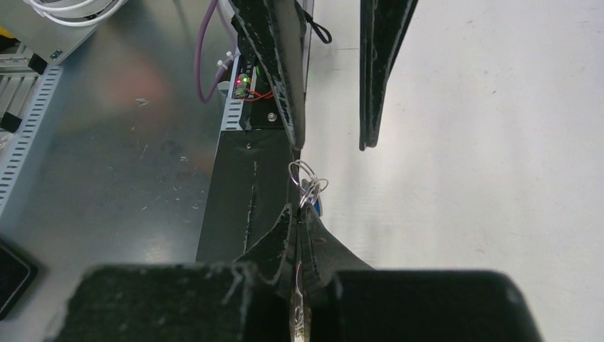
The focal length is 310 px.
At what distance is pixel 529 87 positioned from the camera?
429 mm

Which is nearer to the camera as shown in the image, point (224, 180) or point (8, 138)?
point (224, 180)

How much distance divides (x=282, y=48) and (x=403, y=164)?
0.320 meters

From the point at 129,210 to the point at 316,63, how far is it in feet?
1.192

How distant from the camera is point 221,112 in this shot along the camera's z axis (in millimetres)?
486

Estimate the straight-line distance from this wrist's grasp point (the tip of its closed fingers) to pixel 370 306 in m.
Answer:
0.119

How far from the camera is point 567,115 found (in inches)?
16.07

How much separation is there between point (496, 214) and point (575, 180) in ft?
0.353

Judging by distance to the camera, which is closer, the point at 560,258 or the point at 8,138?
the point at 560,258

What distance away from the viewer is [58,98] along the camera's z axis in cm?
54.4

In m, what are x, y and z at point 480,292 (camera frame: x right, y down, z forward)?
(0.018, 0.012, 0.032)

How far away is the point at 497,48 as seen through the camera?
459 millimetres

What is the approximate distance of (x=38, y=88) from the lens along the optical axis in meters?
0.559

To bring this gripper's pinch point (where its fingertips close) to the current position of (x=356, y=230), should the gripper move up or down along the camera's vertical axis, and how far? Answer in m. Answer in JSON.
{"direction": "down", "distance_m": 0.055}

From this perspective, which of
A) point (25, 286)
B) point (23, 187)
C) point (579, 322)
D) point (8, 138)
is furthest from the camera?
point (8, 138)

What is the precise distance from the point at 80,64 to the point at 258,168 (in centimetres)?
42.1

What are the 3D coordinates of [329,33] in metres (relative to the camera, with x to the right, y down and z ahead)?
(0.044, -0.232, 0.506)

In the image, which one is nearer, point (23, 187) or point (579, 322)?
point (579, 322)

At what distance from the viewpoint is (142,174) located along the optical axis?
18.31 inches

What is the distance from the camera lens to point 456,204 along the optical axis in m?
0.387

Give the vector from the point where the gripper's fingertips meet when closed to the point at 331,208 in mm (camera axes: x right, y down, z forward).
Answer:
(40, 28, 258)

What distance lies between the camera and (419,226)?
38.3cm

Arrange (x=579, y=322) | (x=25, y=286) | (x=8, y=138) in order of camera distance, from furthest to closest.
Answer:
(x=8, y=138) → (x=25, y=286) → (x=579, y=322)

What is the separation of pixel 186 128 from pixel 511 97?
0.482 meters

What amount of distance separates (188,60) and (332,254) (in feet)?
1.778

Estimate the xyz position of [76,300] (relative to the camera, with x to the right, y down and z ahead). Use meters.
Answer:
(-0.023, 0.013, 0.031)

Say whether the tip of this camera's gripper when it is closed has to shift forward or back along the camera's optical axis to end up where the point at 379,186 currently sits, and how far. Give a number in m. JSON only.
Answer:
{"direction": "forward", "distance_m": 0.260}
